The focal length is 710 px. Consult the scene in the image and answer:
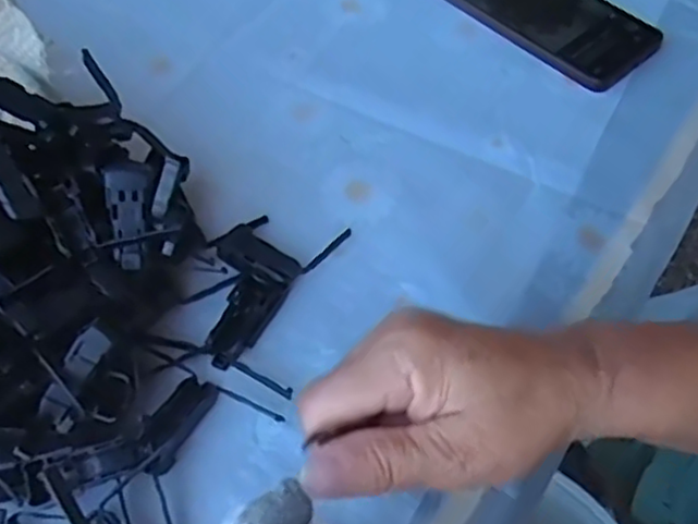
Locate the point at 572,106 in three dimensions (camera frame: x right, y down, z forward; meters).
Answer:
(0.146, -0.102, 0.450)

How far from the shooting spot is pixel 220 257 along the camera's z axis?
39.2cm

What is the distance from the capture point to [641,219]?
0.39 meters

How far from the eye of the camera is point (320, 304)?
0.38 m

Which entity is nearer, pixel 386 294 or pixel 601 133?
pixel 386 294

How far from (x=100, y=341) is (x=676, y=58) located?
403 mm

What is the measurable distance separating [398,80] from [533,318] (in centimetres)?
19.7

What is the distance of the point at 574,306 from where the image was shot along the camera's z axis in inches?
14.31

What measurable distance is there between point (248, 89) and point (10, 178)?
0.18 metres

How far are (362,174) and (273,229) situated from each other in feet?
0.20

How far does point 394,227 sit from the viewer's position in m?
0.40

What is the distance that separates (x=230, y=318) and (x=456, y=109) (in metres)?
0.20

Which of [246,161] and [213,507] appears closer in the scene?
[213,507]

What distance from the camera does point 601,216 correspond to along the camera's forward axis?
39.5cm

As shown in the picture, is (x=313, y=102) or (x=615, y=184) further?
(x=313, y=102)

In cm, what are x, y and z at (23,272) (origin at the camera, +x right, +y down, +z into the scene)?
(-14.0, 0.5, 33.1)

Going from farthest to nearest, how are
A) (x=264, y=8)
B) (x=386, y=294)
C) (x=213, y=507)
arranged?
(x=264, y=8) → (x=386, y=294) → (x=213, y=507)

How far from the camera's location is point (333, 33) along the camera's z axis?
1.656 ft

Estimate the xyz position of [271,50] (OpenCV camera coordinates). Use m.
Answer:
(-0.051, -0.143, 0.495)

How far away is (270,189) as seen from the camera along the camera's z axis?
42.1 cm

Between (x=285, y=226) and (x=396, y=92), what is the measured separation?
0.418ft

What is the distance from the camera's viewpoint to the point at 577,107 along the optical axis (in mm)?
449

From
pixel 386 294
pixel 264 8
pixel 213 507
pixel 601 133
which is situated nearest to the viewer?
pixel 213 507
